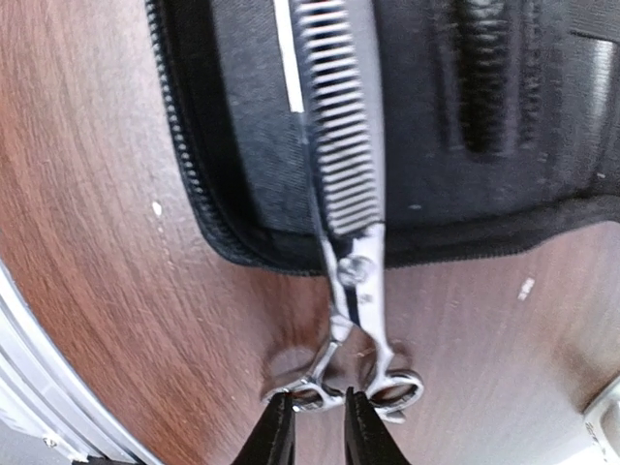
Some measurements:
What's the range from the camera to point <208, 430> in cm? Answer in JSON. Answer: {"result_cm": 12.8}
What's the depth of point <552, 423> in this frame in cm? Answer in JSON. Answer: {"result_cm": 17.7}
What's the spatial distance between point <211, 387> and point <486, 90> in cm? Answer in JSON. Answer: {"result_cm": 12.8}
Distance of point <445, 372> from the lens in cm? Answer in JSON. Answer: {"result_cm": 11.6}
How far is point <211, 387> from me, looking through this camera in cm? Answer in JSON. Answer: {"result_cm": 11.1}
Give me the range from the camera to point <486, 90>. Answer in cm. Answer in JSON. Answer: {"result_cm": 5.8}
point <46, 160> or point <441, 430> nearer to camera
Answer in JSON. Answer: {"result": "point <46, 160>"}
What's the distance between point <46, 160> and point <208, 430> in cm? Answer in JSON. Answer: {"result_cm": 12.9}
